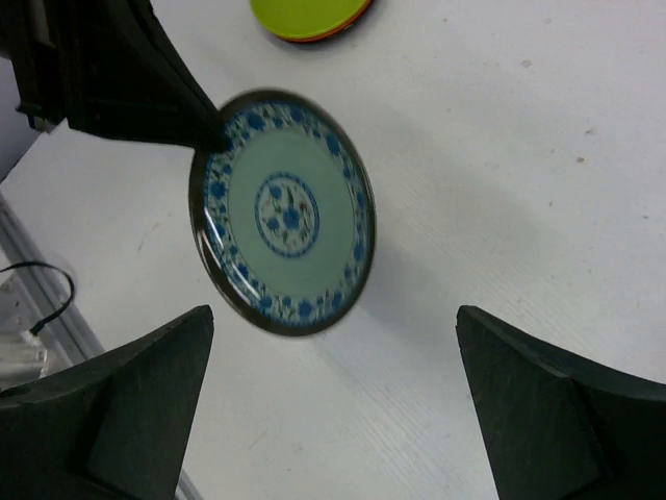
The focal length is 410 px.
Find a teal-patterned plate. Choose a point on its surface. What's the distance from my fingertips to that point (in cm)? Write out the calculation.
Where the fingertips would meet: pixel (332, 317), depth ≈ 14.9 cm
Teal-patterned plate: pixel (283, 205), depth ≈ 26.8 cm
Ahead = object depth − fingertip depth = 26.8 − 14.9 = 11.9 cm
Right of the fingertips ≈ -3.4 cm
Down from the fingertips ≈ -5.4 cm
Distance = √(ahead² + right² + down²) = √(11.9² + (-3.4)² + (-5.4)²) = 13.5 cm
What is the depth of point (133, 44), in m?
0.210
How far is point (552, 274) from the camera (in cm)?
35.0
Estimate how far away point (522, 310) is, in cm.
35.2
